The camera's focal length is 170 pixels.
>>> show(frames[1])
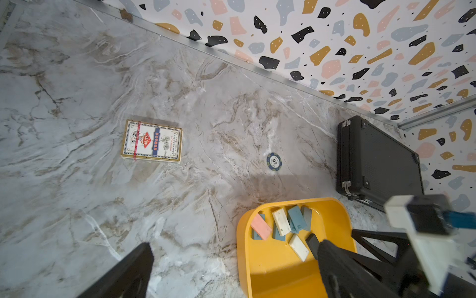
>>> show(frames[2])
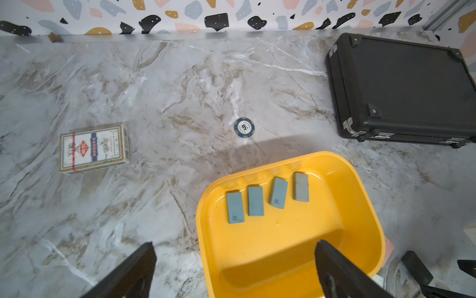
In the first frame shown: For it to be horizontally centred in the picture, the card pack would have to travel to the right.
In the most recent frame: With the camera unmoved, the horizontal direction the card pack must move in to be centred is right.
